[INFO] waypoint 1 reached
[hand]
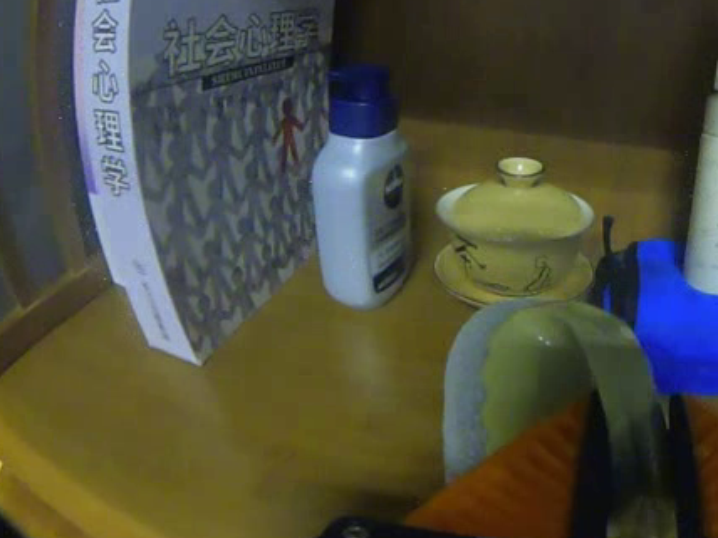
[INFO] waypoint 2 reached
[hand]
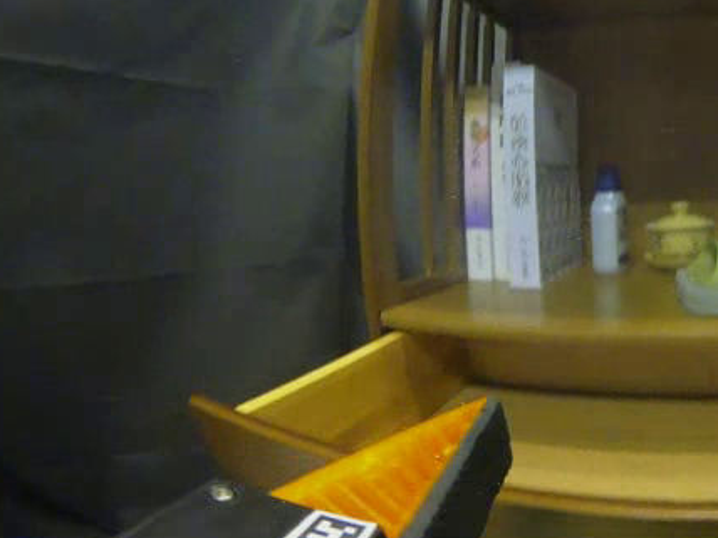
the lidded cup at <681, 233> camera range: 19.6 inches.
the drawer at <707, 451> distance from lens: 13.4 inches.
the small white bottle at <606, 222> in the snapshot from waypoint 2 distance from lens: 21.1 inches.
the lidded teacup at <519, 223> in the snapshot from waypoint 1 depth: 9.8 inches.
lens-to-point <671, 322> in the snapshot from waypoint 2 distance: 13.9 inches.
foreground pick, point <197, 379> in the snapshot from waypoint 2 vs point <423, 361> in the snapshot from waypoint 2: Point <423, 361> in the snapshot from waypoint 2.
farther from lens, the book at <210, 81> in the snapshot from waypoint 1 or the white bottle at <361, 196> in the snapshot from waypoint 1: The white bottle.
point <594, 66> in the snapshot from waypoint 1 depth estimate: 11.5 inches.
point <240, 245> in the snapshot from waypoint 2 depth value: 41.5 inches.
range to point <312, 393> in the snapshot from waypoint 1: 9.6 inches.
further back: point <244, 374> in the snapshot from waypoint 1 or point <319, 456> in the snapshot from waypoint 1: Point <244, 374> in the snapshot from waypoint 1.
